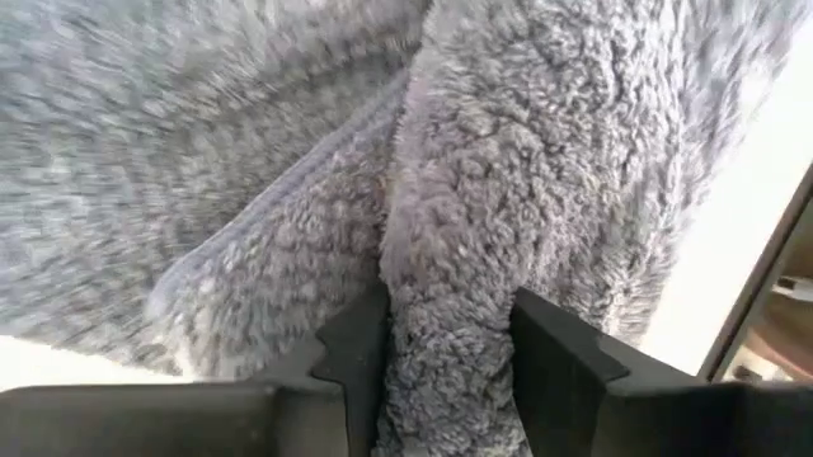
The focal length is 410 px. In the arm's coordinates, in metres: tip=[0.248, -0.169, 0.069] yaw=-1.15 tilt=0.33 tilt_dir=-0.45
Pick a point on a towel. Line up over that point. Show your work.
Towel: pixel (445, 319)
Where the gripper would land: (447, 304)
Error right in the image: about -0.006 m
Error up in the image: about 0.002 m
Image right, in the arm's axes = (cos(yaw), sin(yaw)) = (cos(-1.15), sin(-1.15)) = (0.408, -0.913)
Image up, in the arm's axes = (-sin(yaw), cos(yaw)) = (0.913, 0.408)
Move = error right * image right + error up * image up = -0.006 * (0.408, -0.913) + 0.002 * (0.913, 0.408) = (-0.001, 0.006) m
New position = tip + move = (0.248, -0.169) + (-0.001, 0.006) = (0.247, -0.163) m
Distance to move = sqrt((-0.001)^2 + 0.006^2) = 0.006 m
Already lined up (within 0.02 m)? 0.006 < 0.02, so yes
